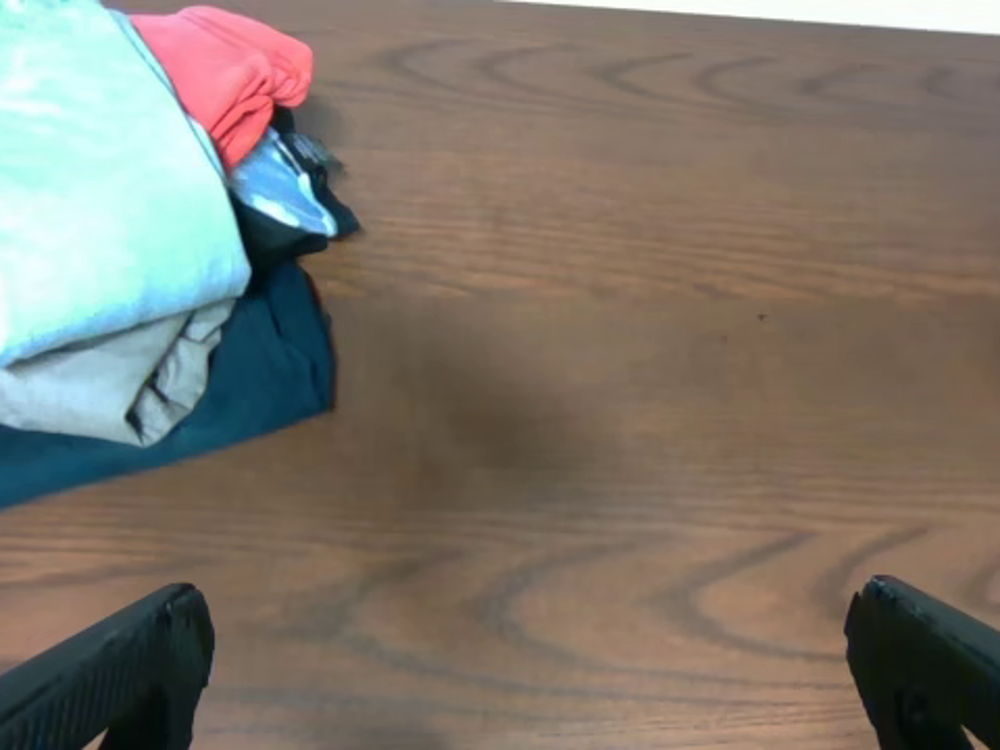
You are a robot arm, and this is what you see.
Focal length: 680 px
Tell me which way, left or right, the TCP should go for the coral-red garment seen at (238, 65).
Answer:
left
how far left-right is the cloth seen at (48, 184) relative to the hand
Answer:
left: 22.9 cm
How much further along its pointing direction must the tool tip go to reach the level of the coral-red garment seen at (238, 65)?
Answer:
about 37.2 cm
How far is the coral-red garment seen at (238, 65) from the tool's pointing line, up or down, in the wrist camera image?
Answer:
up: 6.2 cm
Find how much the cloth seen at (48, 184) is above or below the end effector axis, per the wrist camera.
Answer:
up: 1.4 cm
